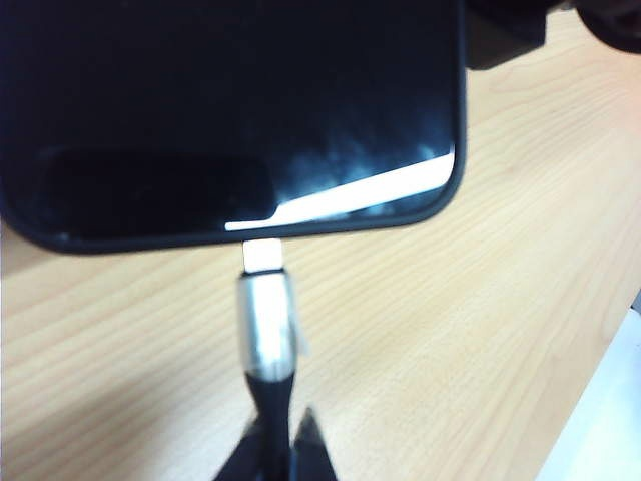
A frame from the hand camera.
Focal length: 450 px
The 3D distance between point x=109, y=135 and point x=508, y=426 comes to twenty-two centimetres.
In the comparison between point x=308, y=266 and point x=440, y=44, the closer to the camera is point x=440, y=44.
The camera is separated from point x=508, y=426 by twenty-two centimetres.
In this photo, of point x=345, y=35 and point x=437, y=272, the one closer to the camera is point x=345, y=35.
